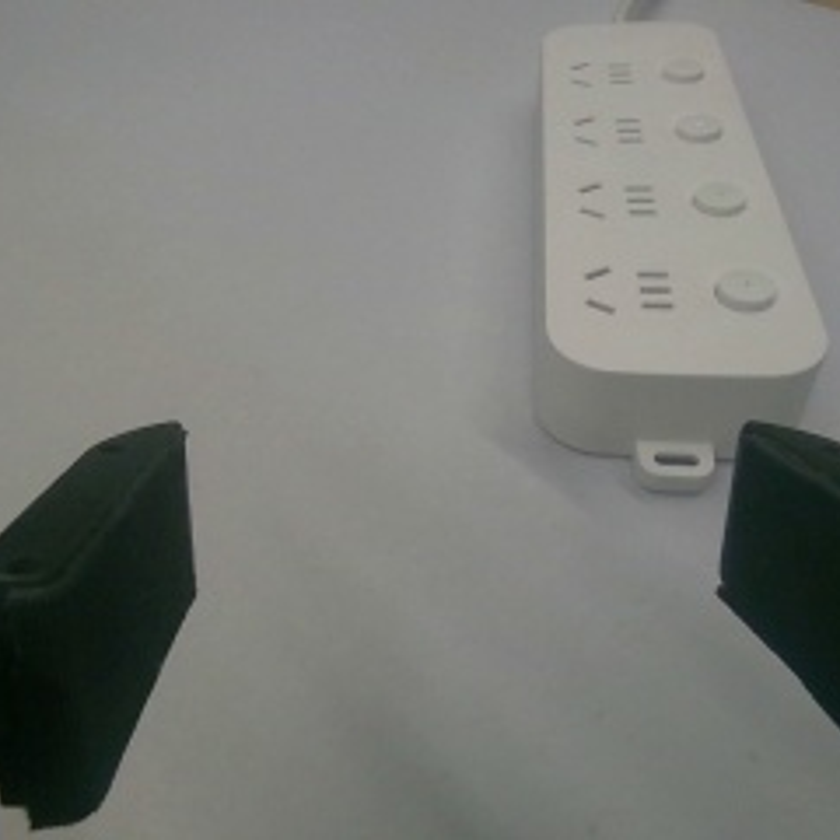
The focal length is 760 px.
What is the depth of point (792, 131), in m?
0.300
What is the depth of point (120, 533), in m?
0.075
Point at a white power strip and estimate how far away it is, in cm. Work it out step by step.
Pixel: (680, 348)
Endpoints: (544, 257), (796, 257)
Size in the image = 796 − 544 = 252 px
True size ≈ 6.6 cm
Distance from the camera = focal length × true size / size in the image = 760 × 6.6 / 252 = 19.9 cm
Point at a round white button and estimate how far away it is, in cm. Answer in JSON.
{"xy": [701, 131], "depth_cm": 24.3}
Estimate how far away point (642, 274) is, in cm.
20.0
